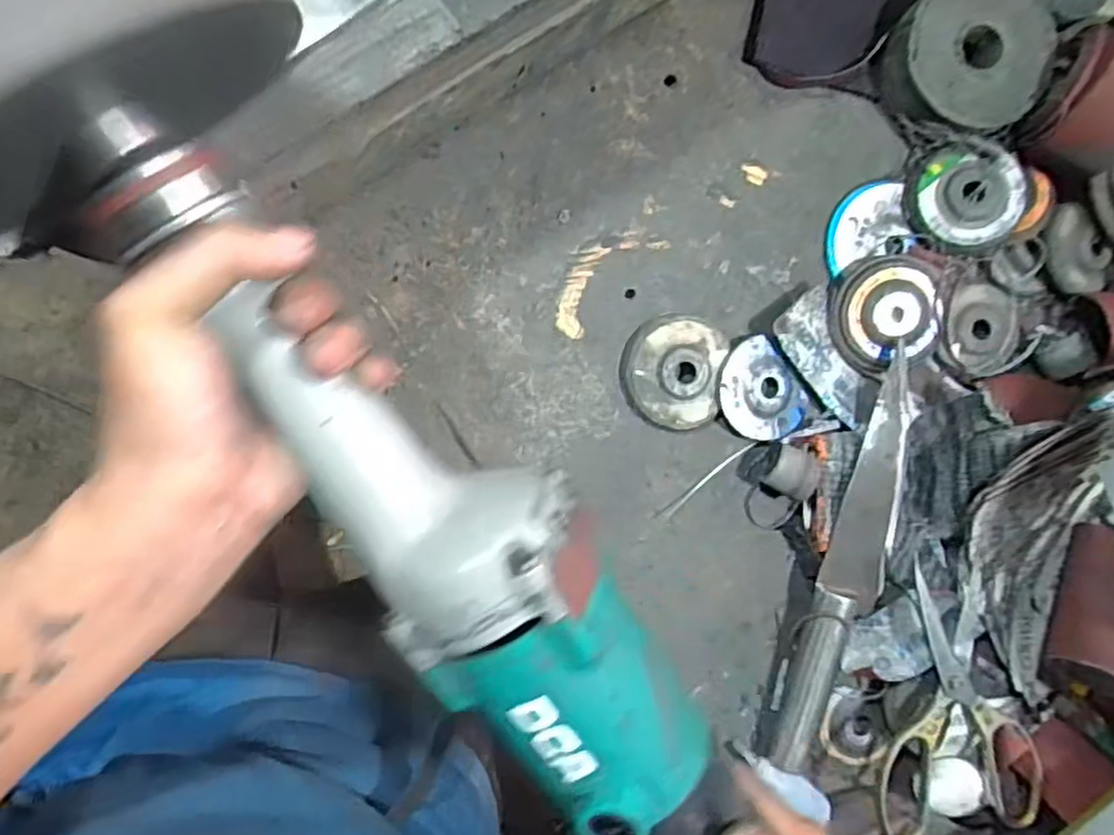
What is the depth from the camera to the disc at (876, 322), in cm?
52.7
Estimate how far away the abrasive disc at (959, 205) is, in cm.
52.6
